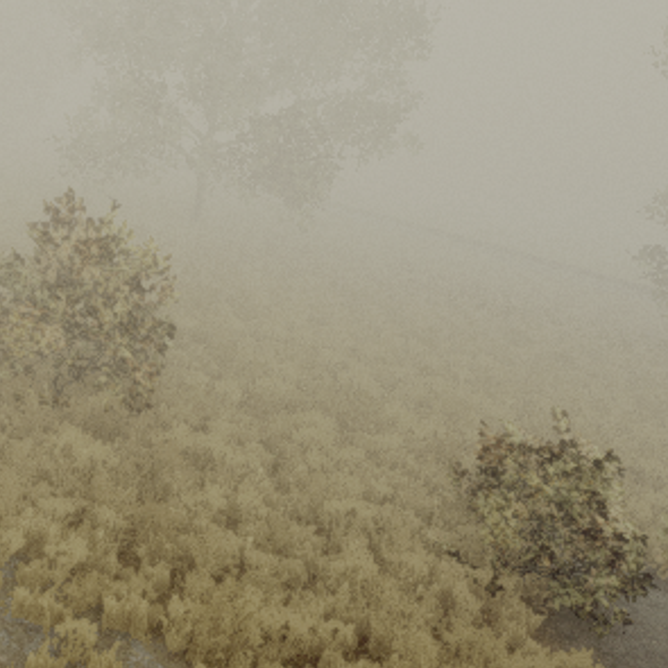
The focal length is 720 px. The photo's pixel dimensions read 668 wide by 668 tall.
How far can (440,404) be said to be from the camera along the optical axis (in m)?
14.2

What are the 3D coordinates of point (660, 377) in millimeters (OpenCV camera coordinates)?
(8722, 1154, 22577)

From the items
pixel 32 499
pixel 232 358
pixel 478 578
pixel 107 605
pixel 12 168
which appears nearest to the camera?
pixel 107 605

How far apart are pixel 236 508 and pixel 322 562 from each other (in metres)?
1.43

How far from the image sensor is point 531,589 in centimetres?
958

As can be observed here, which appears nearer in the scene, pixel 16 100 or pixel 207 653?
pixel 207 653

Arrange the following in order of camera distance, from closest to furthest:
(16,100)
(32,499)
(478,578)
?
(32,499), (478,578), (16,100)

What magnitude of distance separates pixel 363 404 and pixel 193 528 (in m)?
5.16

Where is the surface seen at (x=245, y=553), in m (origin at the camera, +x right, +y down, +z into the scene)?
(-1.01, 2.39, 7.95)

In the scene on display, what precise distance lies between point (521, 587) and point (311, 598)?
2.95m

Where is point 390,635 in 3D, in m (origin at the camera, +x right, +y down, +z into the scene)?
(0.48, 2.96, 7.51)

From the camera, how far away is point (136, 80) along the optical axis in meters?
23.5

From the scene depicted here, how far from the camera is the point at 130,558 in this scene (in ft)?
25.5

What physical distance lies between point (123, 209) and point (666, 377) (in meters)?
18.9

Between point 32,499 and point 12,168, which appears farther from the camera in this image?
point 12,168

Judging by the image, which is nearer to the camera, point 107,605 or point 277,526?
point 107,605

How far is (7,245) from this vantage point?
17384 mm

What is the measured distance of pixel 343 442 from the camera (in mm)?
12362

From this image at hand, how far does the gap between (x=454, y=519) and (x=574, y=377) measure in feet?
36.0

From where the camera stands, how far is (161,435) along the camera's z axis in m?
9.67

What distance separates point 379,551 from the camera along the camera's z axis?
904 centimetres
